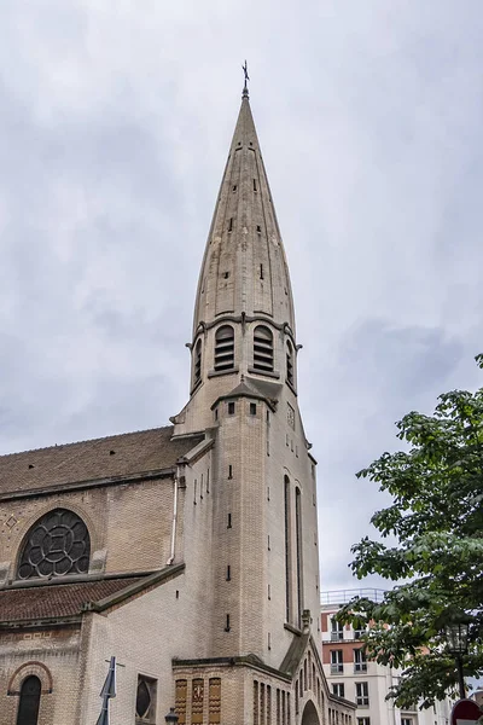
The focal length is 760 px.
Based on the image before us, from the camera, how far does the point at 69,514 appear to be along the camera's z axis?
3397 cm

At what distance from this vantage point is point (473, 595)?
13.0 metres

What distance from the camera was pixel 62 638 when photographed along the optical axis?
940 inches

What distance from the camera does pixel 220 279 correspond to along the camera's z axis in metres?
42.0

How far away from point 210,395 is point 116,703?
1664 cm

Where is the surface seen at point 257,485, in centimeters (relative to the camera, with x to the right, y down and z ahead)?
(72, 540, 3338)

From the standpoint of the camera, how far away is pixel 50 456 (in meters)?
41.1

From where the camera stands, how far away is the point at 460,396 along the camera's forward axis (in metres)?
14.9

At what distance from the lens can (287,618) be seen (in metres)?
33.6

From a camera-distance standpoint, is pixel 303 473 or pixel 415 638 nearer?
pixel 415 638

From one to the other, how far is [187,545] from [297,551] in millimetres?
7712

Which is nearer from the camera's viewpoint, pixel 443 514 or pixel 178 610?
pixel 443 514

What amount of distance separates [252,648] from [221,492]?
6739mm

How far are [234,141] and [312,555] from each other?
27753mm

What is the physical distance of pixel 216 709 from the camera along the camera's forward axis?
26.3 meters

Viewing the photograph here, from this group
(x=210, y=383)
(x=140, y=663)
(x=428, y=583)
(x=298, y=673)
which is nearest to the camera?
(x=428, y=583)

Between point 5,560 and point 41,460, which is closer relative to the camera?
point 5,560

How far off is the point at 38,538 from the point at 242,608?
33.1 ft

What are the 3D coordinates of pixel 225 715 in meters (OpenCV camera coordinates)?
(-0.56, 12.08, 25.92)

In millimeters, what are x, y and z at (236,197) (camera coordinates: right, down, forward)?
(-329, -9985, 45906)

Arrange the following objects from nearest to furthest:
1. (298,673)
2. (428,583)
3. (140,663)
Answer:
(428,583)
(140,663)
(298,673)

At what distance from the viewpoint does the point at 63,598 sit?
93.5 feet

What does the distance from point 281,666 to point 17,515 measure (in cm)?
1370
